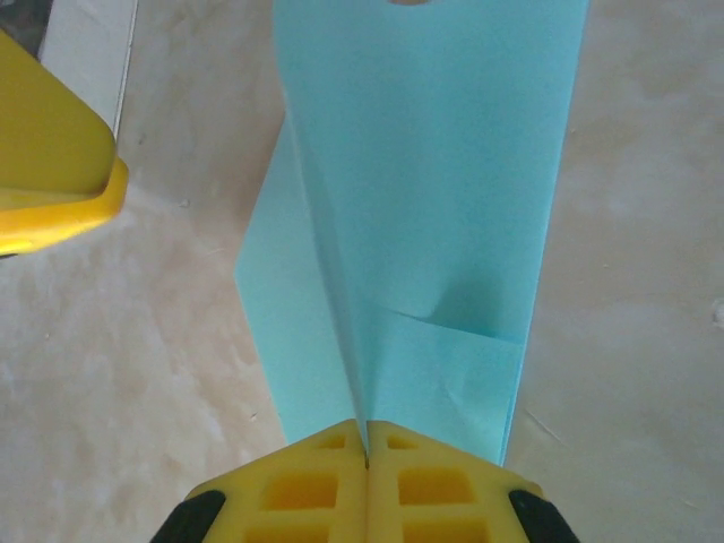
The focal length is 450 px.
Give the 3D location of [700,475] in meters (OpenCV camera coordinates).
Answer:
(0.063, 0.037, 0.082)

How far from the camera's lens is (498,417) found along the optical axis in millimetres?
101

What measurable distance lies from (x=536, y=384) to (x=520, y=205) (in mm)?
43

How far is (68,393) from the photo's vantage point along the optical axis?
199 millimetres

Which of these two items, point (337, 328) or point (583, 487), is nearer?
point (583, 487)

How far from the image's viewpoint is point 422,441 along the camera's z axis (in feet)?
0.262

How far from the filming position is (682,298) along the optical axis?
89 mm

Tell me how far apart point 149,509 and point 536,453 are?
0.134 metres

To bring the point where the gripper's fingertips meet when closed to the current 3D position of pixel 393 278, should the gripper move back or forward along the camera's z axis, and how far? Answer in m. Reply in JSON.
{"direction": "forward", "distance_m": 0.029}

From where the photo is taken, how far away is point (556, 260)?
0.340ft

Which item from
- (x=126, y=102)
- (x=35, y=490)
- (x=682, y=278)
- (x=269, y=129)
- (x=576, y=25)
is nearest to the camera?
(x=682, y=278)

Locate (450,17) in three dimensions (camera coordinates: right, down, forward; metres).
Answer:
(0.027, -0.078, 0.133)

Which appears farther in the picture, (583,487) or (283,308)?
(283,308)

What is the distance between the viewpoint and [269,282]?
0.148 metres

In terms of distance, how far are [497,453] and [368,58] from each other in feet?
0.409

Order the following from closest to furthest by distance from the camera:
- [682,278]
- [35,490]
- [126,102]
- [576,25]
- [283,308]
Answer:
1. [682,278]
2. [576,25]
3. [283,308]
4. [35,490]
5. [126,102]

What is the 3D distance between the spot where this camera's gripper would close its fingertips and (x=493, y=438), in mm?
30

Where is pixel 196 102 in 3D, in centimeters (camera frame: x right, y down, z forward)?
(-7.4, -7.8, 19.7)

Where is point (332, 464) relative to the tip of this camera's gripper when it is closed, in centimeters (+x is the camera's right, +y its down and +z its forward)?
(-0.6, -0.5, -2.2)

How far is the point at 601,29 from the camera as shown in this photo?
0.110m

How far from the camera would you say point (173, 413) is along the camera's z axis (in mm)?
160

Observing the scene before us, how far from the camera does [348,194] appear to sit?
138mm

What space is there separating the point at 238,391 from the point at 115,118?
0.168 meters

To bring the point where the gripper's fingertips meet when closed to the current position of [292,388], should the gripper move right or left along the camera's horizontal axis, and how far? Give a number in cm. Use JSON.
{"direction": "left", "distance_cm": 2.2}

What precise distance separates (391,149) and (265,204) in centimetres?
5.2

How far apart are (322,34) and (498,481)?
0.516 feet

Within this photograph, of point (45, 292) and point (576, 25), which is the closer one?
point (576, 25)
